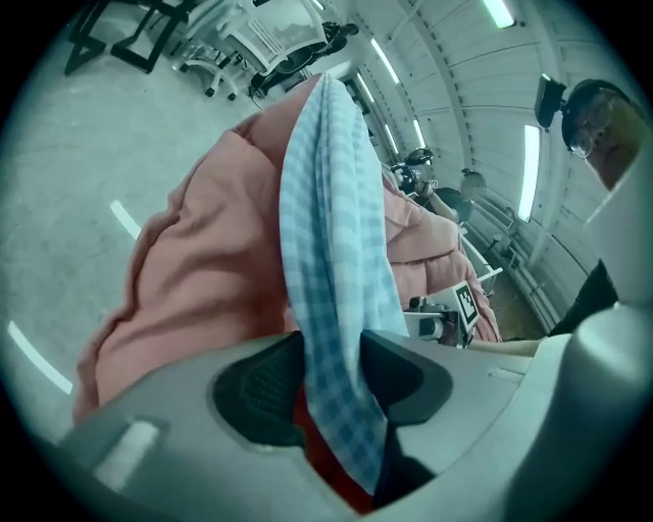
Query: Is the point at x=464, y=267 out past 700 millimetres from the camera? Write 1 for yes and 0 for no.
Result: 0
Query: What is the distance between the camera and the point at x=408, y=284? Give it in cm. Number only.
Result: 43.4
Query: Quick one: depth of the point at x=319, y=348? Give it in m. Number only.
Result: 0.102
